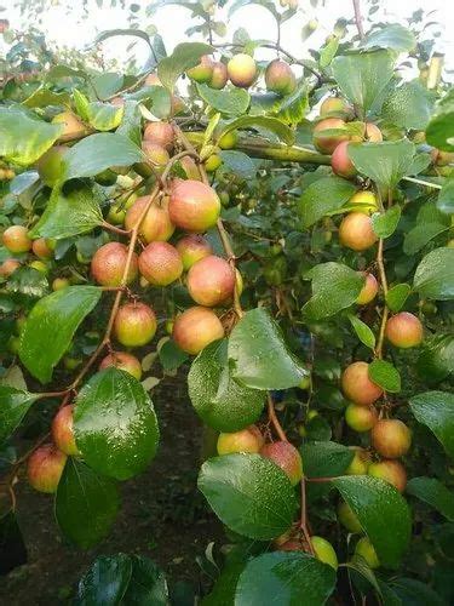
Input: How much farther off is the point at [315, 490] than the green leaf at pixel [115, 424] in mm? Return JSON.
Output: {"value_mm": 137}
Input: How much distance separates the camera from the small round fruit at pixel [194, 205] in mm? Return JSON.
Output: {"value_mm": 596}
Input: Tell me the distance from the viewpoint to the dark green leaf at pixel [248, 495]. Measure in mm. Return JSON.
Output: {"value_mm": 565}
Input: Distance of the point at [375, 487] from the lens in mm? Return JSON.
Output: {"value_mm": 588}
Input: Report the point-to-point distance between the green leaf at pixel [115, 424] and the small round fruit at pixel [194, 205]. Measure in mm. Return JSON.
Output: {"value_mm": 163}
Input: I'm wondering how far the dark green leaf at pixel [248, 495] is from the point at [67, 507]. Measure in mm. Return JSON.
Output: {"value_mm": 125}
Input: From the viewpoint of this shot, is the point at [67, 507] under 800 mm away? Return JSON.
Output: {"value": true}
